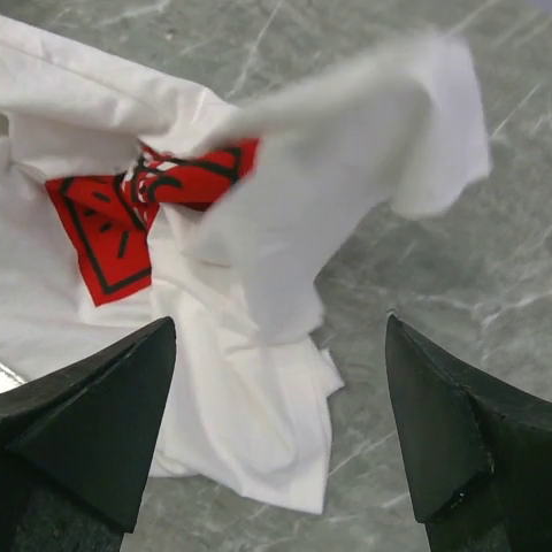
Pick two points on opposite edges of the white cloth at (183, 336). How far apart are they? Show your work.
Real span ≈ 33.3 cm
Opposite edges: (173, 474), (202, 87)
Span in pixels = √((202 − 173)² + (474 − 87)²) = 388 px
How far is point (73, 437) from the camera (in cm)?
8.1
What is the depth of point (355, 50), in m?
0.48
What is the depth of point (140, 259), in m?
0.38
